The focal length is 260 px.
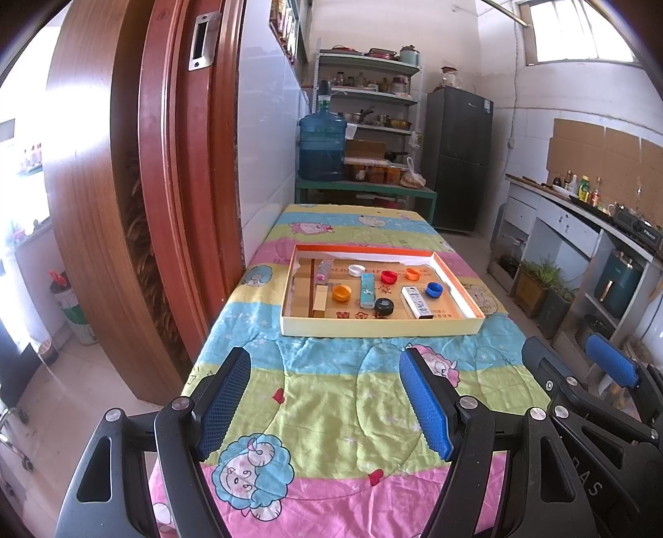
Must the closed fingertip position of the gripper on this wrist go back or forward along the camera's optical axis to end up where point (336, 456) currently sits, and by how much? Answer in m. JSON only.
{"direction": "forward", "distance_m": 0.070}

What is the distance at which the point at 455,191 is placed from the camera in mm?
2170

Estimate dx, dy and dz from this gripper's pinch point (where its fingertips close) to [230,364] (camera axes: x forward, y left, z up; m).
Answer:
(-0.036, 0.039, 0.002)

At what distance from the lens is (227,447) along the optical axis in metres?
0.195

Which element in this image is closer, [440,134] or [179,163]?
[179,163]

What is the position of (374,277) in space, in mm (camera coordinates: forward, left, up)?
(479, -91, 12)

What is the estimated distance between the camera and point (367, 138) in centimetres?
229.6

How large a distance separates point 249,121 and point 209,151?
17.5cm

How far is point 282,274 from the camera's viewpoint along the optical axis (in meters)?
0.473

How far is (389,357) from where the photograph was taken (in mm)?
312

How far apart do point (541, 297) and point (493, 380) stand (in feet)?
4.337

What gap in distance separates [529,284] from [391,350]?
4.740 ft

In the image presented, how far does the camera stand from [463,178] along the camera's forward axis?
209.4 cm

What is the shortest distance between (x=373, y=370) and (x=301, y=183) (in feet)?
4.059

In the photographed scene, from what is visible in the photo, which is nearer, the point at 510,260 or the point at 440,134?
the point at 510,260

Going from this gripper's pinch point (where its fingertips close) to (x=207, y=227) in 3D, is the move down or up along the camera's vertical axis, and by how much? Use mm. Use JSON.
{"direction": "up", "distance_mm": 122}

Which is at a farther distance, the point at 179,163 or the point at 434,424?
the point at 179,163

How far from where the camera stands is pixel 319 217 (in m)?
0.792

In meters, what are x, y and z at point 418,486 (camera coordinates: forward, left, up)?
(0.169, -0.084, -0.187)

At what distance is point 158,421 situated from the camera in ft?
0.194

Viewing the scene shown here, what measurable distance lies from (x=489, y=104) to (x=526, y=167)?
0.702 meters

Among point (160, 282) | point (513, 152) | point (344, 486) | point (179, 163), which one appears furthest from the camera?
point (513, 152)

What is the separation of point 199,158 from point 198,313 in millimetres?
282

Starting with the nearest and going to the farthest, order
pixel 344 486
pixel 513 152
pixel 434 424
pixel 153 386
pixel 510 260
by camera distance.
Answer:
pixel 434 424 < pixel 344 486 < pixel 153 386 < pixel 510 260 < pixel 513 152

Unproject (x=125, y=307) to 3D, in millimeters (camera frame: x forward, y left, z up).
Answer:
(459, 469, -56)

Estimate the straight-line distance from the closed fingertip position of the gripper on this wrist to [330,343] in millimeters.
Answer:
206

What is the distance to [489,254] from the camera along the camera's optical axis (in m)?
1.992
